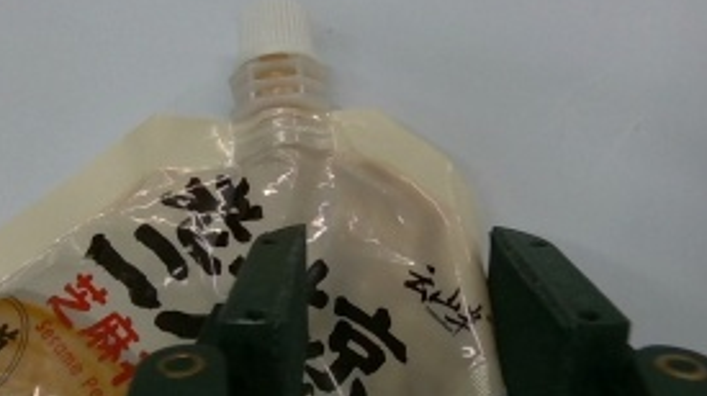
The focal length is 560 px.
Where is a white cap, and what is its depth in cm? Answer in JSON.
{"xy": [273, 24], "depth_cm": 14.6}
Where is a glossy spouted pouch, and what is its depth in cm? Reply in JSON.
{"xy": [1, 356], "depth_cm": 9.2}
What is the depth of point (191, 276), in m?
0.092
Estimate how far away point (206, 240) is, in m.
0.092
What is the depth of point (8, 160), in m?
0.128
